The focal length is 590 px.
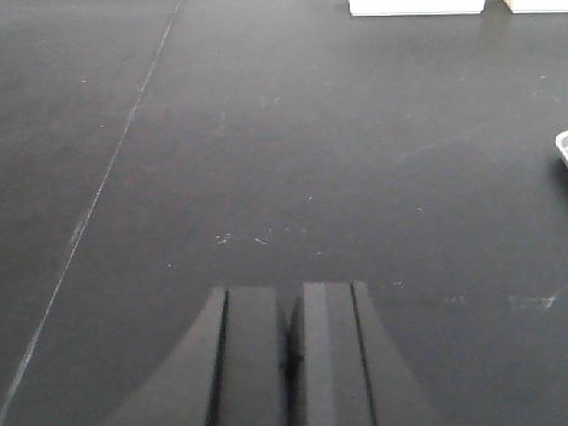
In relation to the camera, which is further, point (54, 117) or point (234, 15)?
point (234, 15)

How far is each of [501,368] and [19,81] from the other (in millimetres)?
428

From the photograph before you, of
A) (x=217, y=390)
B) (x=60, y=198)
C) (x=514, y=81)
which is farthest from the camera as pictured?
(x=514, y=81)

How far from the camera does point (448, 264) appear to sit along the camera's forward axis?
319 millimetres

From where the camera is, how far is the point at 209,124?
0.43 m

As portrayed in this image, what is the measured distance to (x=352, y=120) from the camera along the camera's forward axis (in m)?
0.44

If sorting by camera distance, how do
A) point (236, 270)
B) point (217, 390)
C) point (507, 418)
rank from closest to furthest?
point (217, 390) < point (507, 418) < point (236, 270)

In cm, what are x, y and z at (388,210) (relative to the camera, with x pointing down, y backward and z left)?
(-0.1, -35.5, -6.3)

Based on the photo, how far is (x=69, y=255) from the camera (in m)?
0.33

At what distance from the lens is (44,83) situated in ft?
1.61

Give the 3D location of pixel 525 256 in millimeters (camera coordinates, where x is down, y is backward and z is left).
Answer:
(23, -322, -129)

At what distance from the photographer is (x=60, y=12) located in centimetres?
61.3

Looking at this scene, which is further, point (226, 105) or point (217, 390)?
point (226, 105)

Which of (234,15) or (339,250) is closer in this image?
(339,250)

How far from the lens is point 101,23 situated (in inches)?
23.14

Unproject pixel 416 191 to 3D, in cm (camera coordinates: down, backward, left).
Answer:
(-1.3, -36.8, -8.2)

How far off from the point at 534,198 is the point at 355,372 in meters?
0.30

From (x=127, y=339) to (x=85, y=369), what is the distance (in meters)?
0.02

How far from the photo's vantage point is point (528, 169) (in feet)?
1.25

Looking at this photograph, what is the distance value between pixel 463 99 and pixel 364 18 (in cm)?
17.6

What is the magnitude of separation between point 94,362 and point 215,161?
0.16 meters

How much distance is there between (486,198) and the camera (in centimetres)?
36.0

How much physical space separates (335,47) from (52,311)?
0.34 meters
